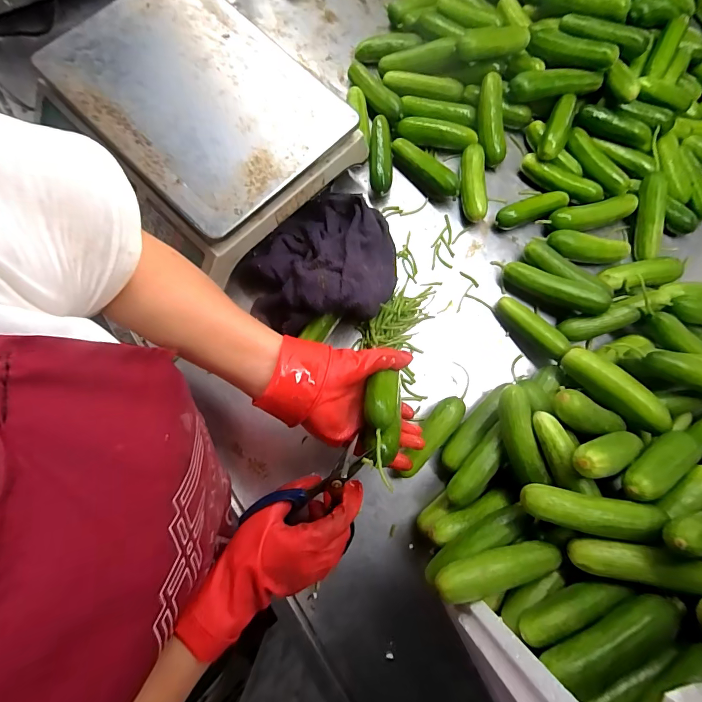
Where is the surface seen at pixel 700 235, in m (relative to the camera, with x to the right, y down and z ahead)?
(0.519, -0.171, 0.553)

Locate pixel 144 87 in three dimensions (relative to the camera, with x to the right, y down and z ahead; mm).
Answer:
(-236, -301, 425)

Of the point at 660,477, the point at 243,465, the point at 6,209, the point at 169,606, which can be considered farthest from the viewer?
the point at 243,465

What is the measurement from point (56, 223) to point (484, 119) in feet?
1.740

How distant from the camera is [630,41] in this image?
51.7 centimetres

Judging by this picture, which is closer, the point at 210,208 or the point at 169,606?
the point at 169,606

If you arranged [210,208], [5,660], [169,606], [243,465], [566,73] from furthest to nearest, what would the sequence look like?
[566,73] → [243,465] → [210,208] → [169,606] → [5,660]

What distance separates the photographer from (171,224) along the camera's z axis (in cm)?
42.7

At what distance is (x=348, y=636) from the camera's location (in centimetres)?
40.4

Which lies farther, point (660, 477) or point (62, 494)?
point (660, 477)

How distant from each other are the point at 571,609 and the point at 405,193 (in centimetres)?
67.2

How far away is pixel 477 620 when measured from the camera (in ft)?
0.999

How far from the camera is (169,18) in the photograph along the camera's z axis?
1.473 feet

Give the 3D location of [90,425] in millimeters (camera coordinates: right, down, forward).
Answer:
(-136, 39, 195)

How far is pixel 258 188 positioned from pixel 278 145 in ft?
0.185

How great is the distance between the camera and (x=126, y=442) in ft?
0.695

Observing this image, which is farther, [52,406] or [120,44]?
[120,44]

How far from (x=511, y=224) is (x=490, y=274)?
7.4 cm

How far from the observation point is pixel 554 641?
29.2 centimetres

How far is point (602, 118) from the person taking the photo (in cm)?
52.4

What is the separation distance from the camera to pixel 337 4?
609 mm

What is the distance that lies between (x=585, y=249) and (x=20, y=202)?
1.875ft

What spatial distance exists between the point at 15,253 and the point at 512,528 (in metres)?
0.419
